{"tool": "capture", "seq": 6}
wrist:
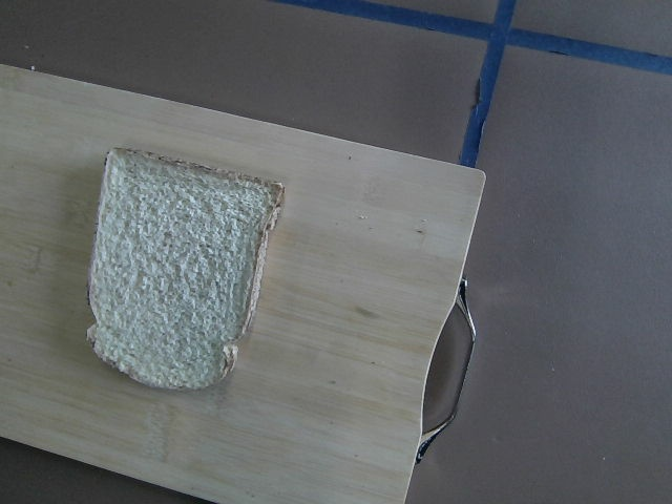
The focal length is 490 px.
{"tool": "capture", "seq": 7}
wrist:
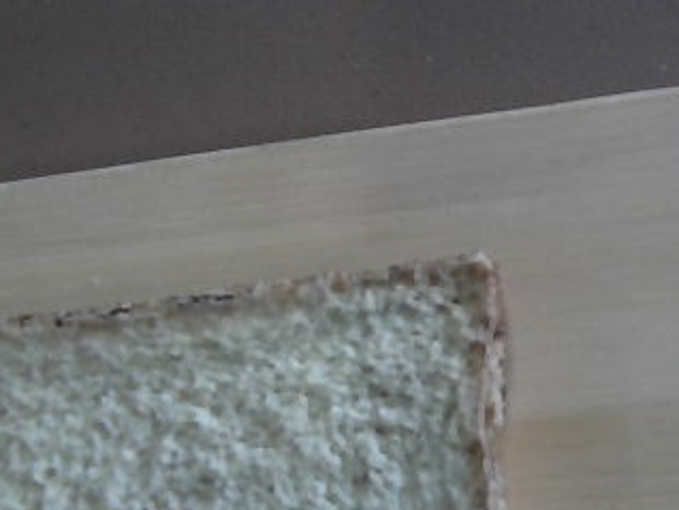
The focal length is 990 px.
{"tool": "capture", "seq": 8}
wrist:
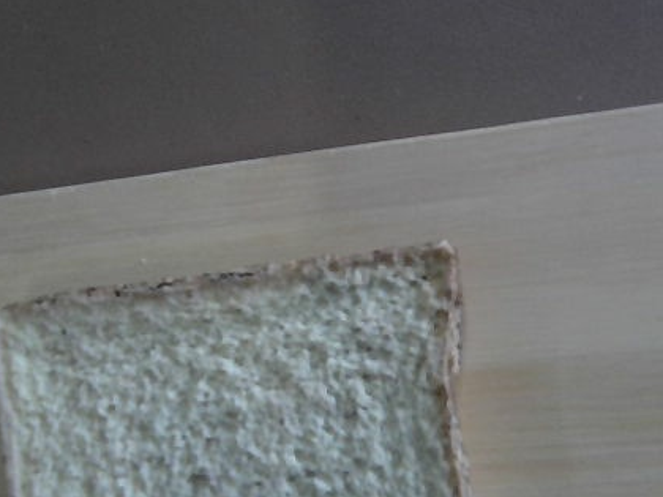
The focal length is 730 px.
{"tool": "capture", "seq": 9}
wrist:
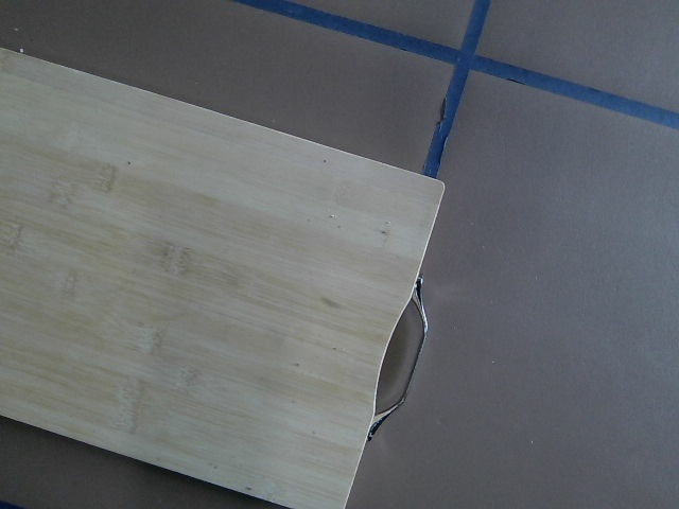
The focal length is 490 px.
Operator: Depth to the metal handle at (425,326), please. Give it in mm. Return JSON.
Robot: {"answer_mm": 339}
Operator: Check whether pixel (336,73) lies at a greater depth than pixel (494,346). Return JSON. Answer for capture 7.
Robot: {"answer": true}
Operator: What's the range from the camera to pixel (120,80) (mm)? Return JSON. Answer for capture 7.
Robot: {"answer_mm": 215}
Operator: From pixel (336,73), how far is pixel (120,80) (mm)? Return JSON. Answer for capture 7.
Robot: {"answer_mm": 47}
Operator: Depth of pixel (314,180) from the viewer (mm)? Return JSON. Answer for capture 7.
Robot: {"answer_mm": 190}
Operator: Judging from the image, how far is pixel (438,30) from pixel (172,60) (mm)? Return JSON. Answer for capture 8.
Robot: {"answer_mm": 72}
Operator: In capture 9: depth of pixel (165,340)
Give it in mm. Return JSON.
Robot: {"answer_mm": 334}
